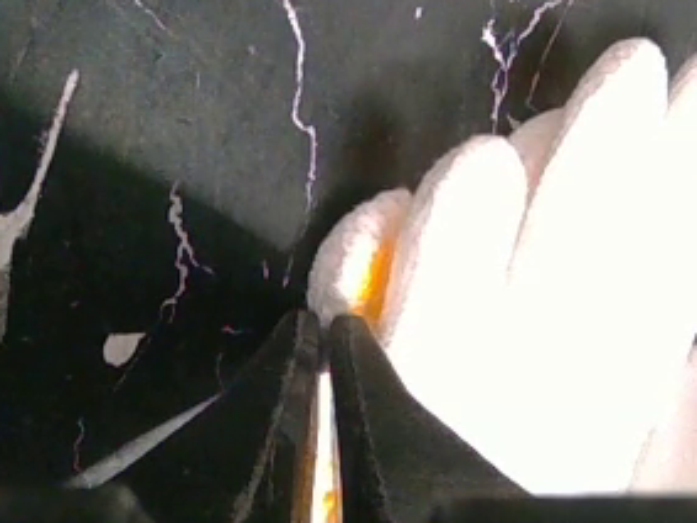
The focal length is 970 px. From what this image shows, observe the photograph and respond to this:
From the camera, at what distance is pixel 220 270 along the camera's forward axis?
0.14 meters

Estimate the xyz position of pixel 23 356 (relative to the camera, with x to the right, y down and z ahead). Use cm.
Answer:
(-4.0, 1.2, 11.8)

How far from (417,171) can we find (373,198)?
0.01 m

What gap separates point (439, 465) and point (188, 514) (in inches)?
0.97

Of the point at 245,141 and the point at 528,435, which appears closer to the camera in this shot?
the point at 245,141

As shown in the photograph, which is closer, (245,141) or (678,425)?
(245,141)

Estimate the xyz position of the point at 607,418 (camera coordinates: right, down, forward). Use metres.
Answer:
(0.053, 0.032, 0.202)

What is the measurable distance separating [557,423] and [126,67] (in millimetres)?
117

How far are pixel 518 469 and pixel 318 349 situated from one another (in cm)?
6.0

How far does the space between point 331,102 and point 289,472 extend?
58 mm

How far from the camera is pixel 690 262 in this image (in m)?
0.20

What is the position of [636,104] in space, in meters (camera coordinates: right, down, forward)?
(0.050, -0.027, 0.166)

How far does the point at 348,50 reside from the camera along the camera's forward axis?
0.13m

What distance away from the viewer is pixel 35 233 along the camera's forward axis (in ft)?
0.37

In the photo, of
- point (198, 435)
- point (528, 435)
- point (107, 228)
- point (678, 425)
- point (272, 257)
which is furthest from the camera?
point (678, 425)

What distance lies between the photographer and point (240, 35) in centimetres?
12.0

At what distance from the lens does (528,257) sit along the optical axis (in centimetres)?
16.6

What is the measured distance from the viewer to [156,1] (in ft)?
0.36

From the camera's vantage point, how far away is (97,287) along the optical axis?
0.398 ft

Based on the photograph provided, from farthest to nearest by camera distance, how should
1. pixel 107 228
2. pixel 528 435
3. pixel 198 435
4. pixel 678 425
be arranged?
pixel 678 425, pixel 528 435, pixel 107 228, pixel 198 435

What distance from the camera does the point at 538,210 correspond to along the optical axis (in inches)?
6.39

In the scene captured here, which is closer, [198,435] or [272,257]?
[198,435]
